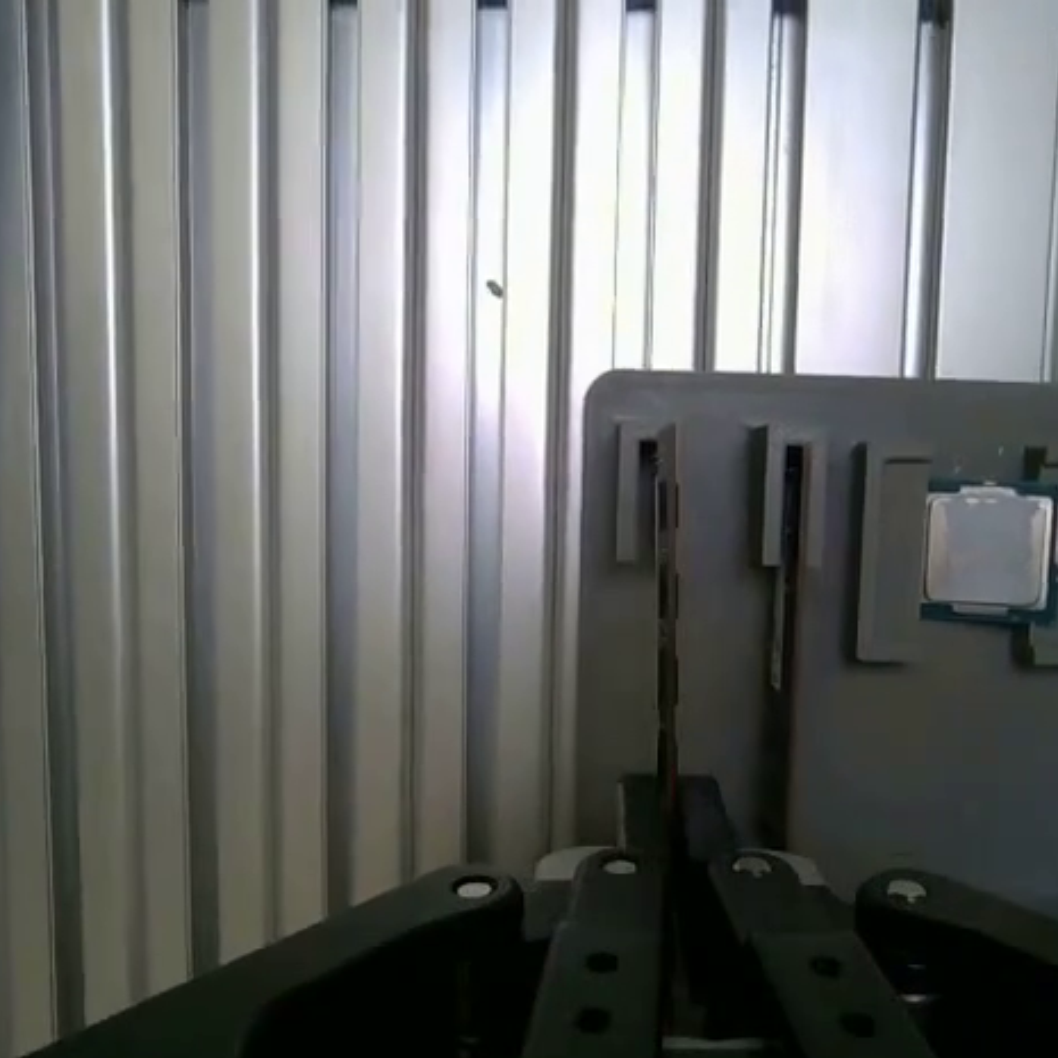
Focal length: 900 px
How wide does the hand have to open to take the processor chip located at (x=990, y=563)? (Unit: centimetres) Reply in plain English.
About 3.4 centimeters, judging by the image.

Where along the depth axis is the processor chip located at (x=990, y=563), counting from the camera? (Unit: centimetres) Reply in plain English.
I'd say 23.6 centimeters.

